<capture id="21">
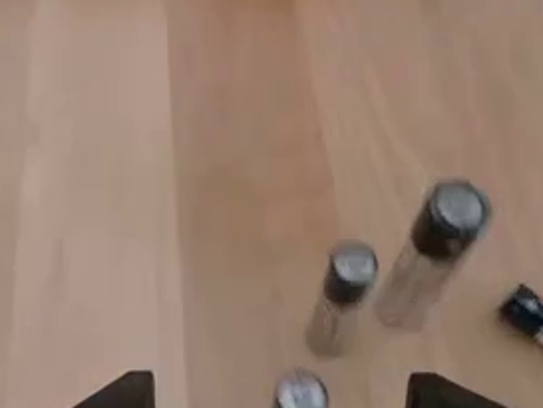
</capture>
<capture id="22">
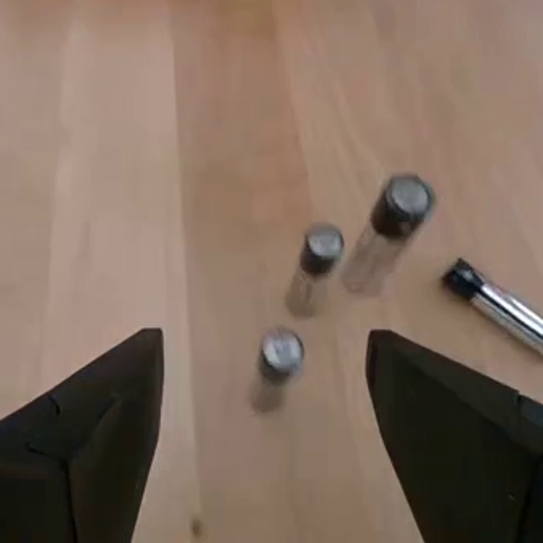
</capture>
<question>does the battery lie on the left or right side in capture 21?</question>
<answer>Right</answer>
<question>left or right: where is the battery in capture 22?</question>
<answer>Right</answer>
